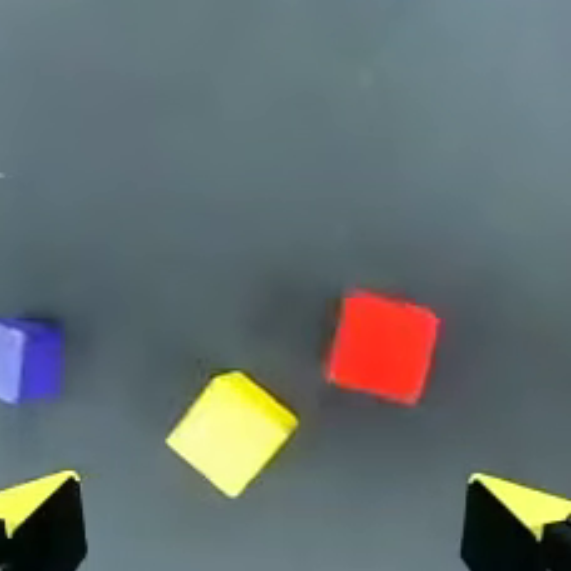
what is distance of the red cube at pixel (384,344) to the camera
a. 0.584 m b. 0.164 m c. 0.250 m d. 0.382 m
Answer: b. 0.164 m
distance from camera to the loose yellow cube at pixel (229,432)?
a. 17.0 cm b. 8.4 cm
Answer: a. 17.0 cm
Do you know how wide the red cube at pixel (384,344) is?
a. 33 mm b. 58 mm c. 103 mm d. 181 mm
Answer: a. 33 mm
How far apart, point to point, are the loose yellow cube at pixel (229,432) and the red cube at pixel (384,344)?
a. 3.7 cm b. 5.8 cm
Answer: b. 5.8 cm
